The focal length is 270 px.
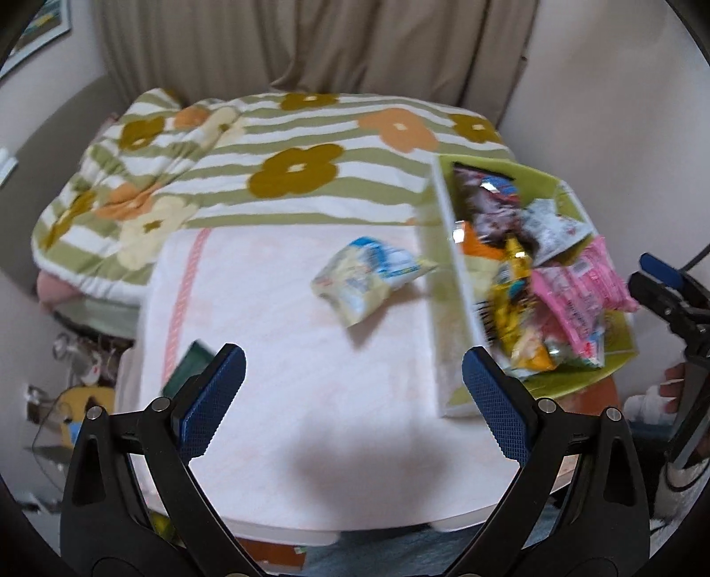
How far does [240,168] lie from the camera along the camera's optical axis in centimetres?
75.1

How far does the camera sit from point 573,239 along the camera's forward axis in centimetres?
29.1

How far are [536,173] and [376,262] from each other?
0.30 m

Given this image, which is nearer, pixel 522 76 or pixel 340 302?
pixel 340 302

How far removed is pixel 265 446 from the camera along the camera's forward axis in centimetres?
24.7

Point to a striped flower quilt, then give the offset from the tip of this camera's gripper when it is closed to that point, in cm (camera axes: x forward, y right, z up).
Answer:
(266, 156), offset (66.1, -28.3, 40.8)

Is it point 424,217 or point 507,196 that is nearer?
point 507,196

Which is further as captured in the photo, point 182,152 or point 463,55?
point 463,55

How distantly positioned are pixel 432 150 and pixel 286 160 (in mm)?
479

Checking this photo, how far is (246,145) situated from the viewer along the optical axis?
2.732ft

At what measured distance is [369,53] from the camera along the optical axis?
38.02 inches

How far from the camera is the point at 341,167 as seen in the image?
0.70 metres

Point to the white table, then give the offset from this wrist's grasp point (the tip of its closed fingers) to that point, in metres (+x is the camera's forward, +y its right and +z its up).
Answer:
[311,400], offset (0.150, -0.049, -0.109)

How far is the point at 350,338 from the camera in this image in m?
0.32

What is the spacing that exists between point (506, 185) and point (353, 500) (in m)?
0.42

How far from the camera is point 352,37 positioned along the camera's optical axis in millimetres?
882

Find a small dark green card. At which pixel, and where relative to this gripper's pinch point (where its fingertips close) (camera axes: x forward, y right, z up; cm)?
(189, 369), offset (14.8, -20.6, -8.6)

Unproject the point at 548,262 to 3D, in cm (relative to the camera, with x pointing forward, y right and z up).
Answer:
(31.1, 26.9, 1.4)

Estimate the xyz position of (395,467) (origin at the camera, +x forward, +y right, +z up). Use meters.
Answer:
(0.242, 0.044, -0.214)

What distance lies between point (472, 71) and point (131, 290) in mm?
1632
